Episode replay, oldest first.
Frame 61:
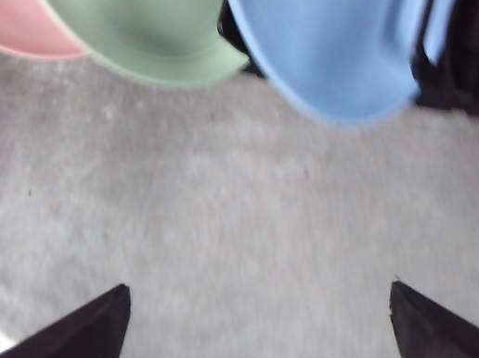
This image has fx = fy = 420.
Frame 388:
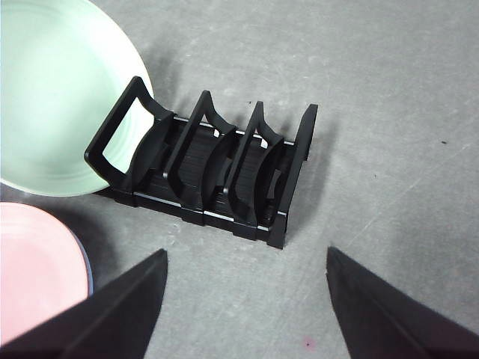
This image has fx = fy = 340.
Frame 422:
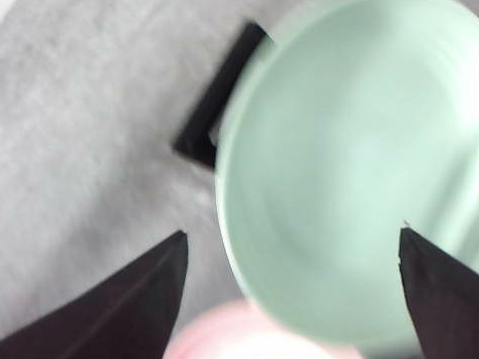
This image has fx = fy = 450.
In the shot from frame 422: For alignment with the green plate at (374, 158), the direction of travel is right.
